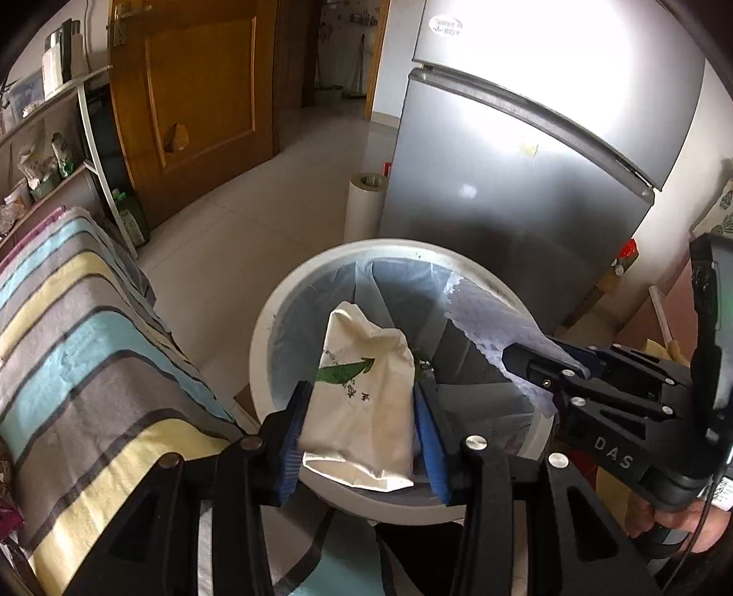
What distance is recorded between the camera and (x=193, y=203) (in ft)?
3.477

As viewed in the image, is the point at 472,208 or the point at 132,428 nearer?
the point at 132,428

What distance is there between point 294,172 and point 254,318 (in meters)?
0.872

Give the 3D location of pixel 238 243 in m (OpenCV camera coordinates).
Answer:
(-0.452, -0.198, 0.931)

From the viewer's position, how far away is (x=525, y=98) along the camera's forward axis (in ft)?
1.023

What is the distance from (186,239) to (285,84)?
77.02 inches

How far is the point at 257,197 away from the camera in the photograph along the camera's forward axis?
44.28 inches

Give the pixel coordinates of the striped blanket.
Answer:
(88, 343)

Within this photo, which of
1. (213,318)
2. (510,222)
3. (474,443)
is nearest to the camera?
(474,443)

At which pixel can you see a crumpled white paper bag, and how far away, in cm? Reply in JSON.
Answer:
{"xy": [366, 390], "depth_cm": 11.3}

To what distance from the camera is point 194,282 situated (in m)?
0.798

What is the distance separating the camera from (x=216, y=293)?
789mm

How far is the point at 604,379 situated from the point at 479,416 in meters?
0.154

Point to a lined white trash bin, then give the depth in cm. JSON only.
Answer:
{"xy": [274, 329], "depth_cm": 20.0}

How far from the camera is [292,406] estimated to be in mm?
94

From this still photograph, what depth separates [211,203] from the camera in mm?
1069

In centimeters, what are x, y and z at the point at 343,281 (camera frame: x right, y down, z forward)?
(-2.2, -1.6, 27.3)

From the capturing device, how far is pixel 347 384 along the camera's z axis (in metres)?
0.111

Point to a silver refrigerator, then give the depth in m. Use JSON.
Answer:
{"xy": [529, 181], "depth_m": 0.396}

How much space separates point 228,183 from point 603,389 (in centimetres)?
145.9

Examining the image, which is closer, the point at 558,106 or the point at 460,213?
the point at 558,106

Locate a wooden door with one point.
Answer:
[194, 88]
